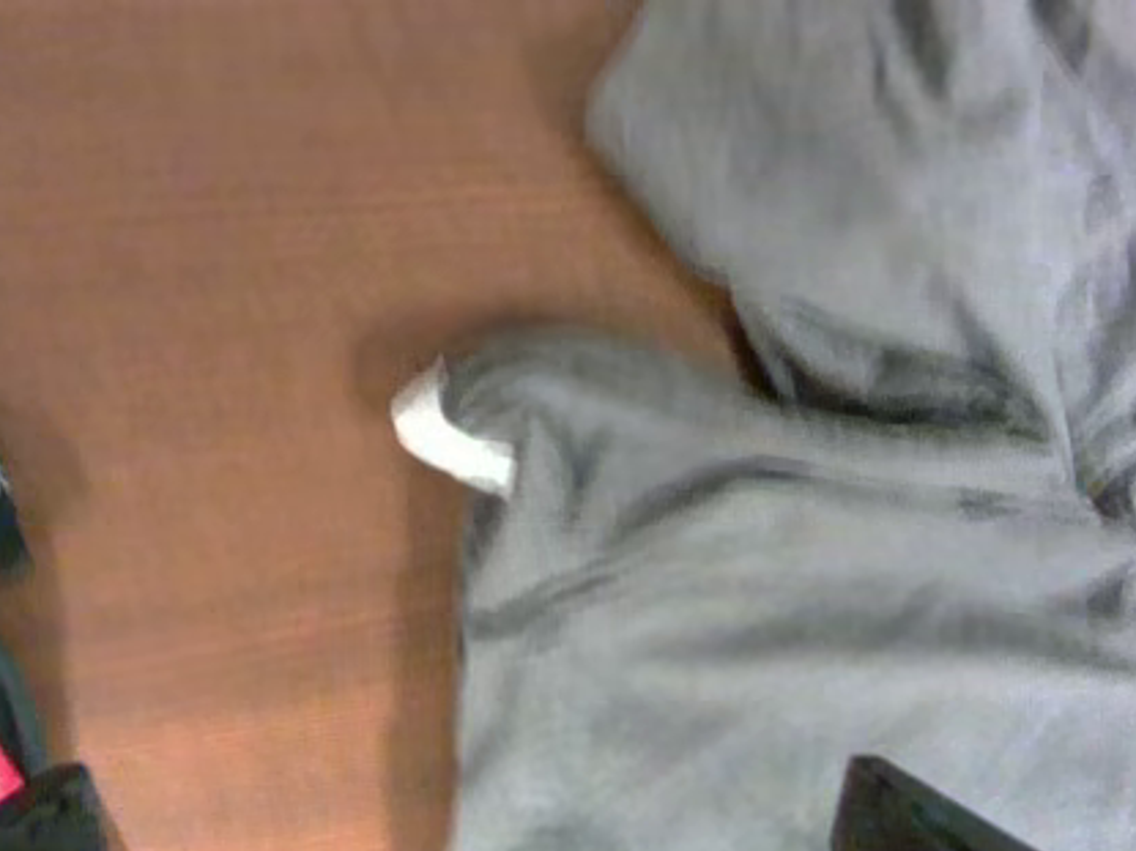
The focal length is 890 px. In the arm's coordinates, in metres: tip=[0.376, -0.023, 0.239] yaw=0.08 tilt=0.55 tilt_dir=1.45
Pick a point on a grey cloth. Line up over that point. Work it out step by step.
Grey cloth: pixel (970, 562)
Going straight down, the gripper lands at: (392, 636)
Error right in the image ≈ 0.245 m
Error up in the image ≈ 0.030 m
Image right, in the arm's axes = (cos(yaw), sin(yaw)) = (cos(0.08), sin(0.08)) = (0.997, 0.080)
Image up, in the arm's axes = (-sin(yaw), cos(yaw)) = (-0.080, 0.997)
Move = error right × image right + error up × image up = 0.245 × (0.997, 0.080) + 0.030 × (-0.080, 0.997) = (0.242, 0.050) m
New position = tip + move = (0.376, -0.023) + (0.242, 0.050) = (0.618, 0.027) m
Length of the move = √(0.242² + 0.050²) = 0.247 m
Lined up before moving (within 0.02 m)? 0.247 ≥ 0.02, so no
